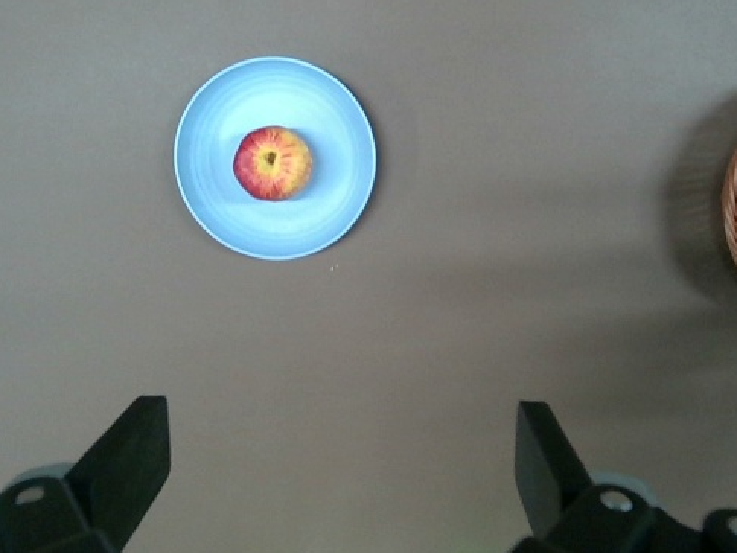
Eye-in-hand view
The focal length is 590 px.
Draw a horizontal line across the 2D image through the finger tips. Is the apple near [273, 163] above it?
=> Yes
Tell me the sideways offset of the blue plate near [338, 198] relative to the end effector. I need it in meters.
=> Left 0.033 meters
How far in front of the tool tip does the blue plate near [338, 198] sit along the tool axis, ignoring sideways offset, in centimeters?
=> 43.6 centimeters
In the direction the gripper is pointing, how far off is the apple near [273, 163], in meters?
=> 0.385 meters
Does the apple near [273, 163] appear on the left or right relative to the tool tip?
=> Left
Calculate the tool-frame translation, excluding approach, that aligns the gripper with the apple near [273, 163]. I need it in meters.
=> Left 0.089 meters / up 0.073 meters
